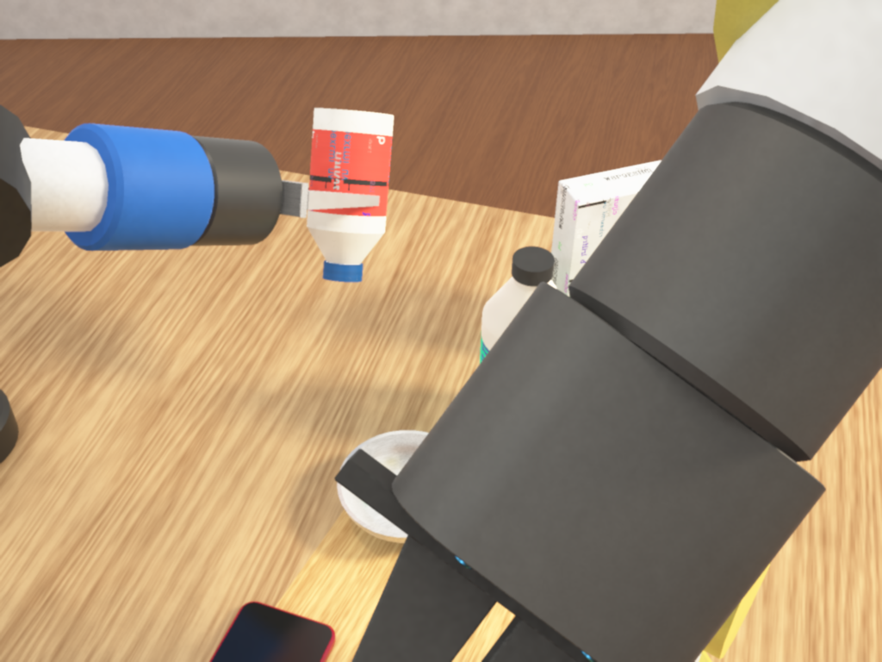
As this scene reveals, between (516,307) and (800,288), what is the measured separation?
0.530 m

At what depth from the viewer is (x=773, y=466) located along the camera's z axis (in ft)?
0.706

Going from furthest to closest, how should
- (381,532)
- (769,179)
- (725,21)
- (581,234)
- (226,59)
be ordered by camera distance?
(226,59) > (581,234) > (381,532) > (725,21) > (769,179)

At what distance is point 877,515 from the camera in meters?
0.784

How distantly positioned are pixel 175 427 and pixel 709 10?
3014 mm

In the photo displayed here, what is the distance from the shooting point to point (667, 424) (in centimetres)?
21.6

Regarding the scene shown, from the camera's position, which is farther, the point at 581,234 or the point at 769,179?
the point at 581,234

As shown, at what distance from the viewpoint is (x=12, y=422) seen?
81.5 cm

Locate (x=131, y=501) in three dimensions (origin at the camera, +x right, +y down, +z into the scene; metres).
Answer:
(-0.236, 0.130, 0.784)

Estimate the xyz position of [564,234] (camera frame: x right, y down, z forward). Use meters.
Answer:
(0.099, -0.077, 0.823)

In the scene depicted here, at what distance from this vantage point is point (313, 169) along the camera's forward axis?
75.6 centimetres

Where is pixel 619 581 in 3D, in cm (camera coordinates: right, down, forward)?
(3.8, 5.3, 21.7)

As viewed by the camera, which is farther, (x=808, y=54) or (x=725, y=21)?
(x=725, y=21)

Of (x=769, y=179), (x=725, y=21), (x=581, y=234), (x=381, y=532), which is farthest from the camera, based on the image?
(x=581, y=234)

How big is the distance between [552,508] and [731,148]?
0.084 metres

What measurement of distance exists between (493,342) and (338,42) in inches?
110.60

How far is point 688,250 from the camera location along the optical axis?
212 mm

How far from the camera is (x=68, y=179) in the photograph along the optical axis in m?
0.569

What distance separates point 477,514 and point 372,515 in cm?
56.5

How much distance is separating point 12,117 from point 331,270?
264 mm

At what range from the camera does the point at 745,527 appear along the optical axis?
0.216m

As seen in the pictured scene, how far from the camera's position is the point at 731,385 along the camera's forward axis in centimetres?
20.7
